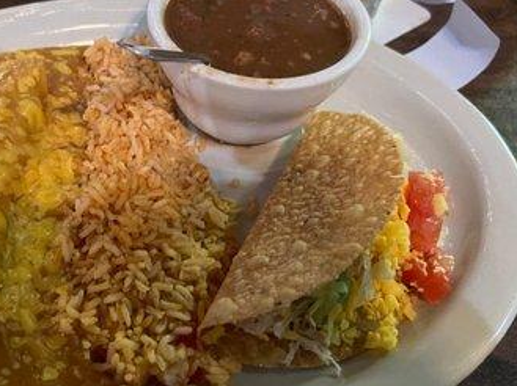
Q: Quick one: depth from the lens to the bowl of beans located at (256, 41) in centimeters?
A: 44.3
